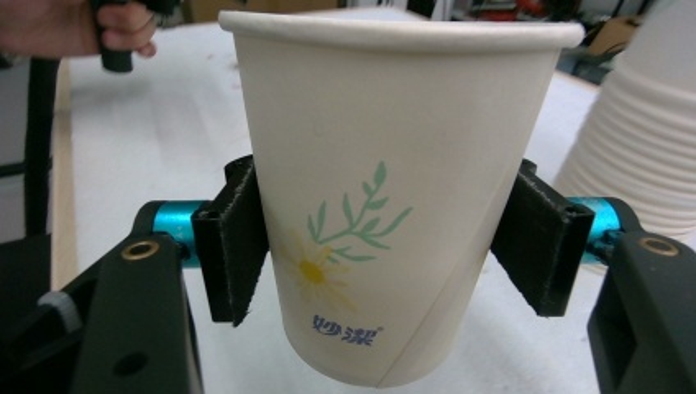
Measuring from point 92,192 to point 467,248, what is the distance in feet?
0.823

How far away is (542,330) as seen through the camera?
173 millimetres

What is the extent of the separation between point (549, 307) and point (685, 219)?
0.494 ft

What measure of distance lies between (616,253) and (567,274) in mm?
11

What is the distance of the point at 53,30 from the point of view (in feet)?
0.928

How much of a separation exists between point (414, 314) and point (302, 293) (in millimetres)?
27

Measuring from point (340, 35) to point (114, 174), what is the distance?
25.9 cm

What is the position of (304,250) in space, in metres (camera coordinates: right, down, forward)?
(-0.009, 0.012, 0.078)

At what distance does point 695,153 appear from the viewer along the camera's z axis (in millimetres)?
150

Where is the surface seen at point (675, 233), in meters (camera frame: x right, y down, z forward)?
(0.165, 0.019, 0.178)

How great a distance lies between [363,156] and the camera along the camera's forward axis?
0.199 feet

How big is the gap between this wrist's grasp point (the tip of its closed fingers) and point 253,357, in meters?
0.093

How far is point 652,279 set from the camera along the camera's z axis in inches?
2.20

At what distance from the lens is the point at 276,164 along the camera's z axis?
70 millimetres

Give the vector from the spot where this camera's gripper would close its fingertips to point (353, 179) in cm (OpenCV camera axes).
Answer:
(-0.8, -0.9, -4.9)

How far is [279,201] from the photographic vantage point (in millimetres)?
75

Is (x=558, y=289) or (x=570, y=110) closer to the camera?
(x=558, y=289)

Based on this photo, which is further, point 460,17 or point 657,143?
point 460,17

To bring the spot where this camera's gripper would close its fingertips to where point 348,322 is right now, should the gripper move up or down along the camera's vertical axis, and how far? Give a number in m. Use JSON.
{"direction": "down", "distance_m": 0.023}

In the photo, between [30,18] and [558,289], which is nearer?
[558,289]

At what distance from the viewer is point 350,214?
0.067 m

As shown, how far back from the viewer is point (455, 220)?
7.0cm

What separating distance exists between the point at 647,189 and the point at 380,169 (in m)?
0.171

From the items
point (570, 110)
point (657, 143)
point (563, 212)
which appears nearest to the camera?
point (563, 212)

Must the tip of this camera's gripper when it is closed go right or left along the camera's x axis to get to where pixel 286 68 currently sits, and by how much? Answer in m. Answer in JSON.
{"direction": "left", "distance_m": 0.019}

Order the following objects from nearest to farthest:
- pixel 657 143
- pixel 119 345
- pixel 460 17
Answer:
pixel 119 345
pixel 657 143
pixel 460 17

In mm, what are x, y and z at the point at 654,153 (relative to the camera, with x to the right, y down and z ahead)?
(137, -19, 158)
